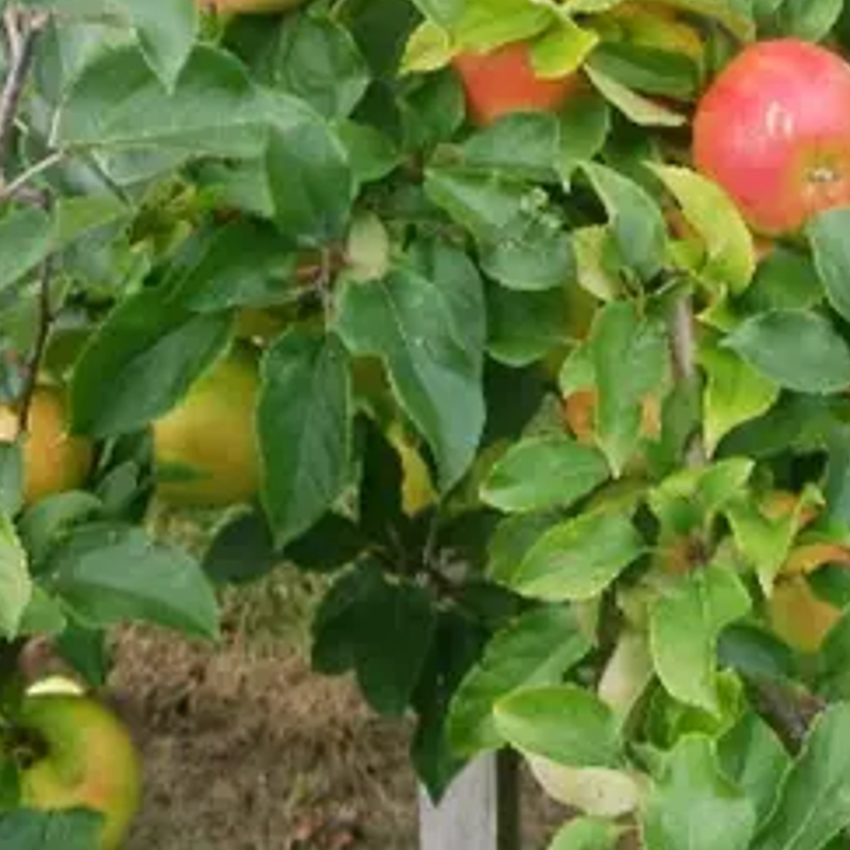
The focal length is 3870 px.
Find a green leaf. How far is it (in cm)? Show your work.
Pixel: (421, 362)
Endpoints: (372, 281), (473, 456)
Size in the image = √((473 − 372)² + (456 − 281)²) = 202 px
Physical size ≈ 7.8 cm
Distance from the camera = focal length × physical size / size in the image = 3870 × 7.8 / 202 = 149.4 cm
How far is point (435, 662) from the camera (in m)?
1.857
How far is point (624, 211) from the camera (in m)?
1.465
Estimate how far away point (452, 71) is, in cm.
157.7
